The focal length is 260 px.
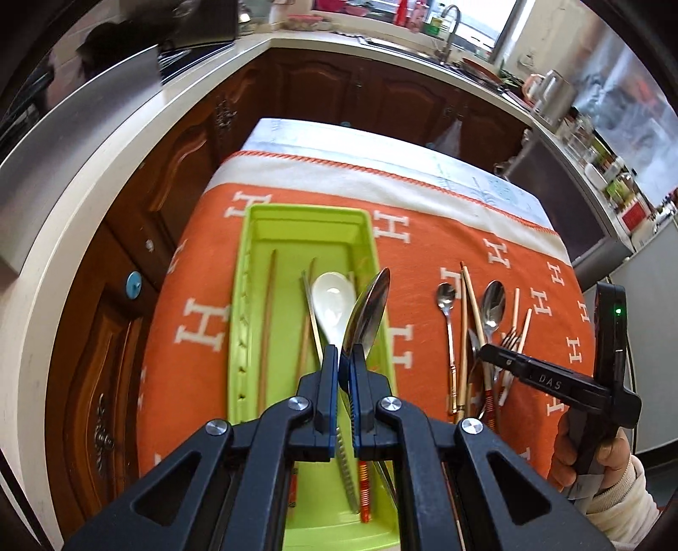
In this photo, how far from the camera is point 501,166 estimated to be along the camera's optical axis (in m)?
0.945

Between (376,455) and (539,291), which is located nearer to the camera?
(376,455)

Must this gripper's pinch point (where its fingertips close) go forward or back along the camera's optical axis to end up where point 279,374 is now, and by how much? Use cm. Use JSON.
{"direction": "forward", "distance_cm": 7.6}

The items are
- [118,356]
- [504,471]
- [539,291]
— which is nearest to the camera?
[504,471]

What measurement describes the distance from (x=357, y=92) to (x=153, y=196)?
79.9 cm

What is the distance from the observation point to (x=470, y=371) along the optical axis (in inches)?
9.40

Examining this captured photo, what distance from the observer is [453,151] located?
89.5cm

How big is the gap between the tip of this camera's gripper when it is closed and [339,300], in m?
0.108

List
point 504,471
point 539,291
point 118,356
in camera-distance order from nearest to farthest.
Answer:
1. point 504,471
2. point 118,356
3. point 539,291

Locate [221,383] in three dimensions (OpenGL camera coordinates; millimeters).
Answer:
(-97, -81, -193)

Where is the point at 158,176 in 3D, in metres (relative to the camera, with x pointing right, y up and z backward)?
(-0.269, 0.167, -0.299)

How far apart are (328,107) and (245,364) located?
3.125 ft

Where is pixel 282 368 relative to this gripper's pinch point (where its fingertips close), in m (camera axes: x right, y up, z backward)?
(-0.047, -0.034, -0.079)

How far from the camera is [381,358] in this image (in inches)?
7.65

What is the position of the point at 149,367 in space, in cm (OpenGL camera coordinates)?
(-17.5, -7.5, -18.9)

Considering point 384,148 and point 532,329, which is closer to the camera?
point 532,329

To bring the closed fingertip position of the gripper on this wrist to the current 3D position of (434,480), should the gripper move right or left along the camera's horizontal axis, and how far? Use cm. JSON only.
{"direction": "right", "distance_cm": 2.2}

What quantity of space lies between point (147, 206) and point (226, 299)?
0.222 meters

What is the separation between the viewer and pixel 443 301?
269mm

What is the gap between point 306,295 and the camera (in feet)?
0.805

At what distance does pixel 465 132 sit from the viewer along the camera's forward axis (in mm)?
841

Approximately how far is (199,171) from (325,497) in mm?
565

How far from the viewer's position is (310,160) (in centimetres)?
34.5

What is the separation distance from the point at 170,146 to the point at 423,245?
1.327 ft

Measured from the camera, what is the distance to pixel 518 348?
0.263m

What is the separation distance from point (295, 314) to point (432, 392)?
5.92 inches

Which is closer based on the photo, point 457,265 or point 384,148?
point 457,265
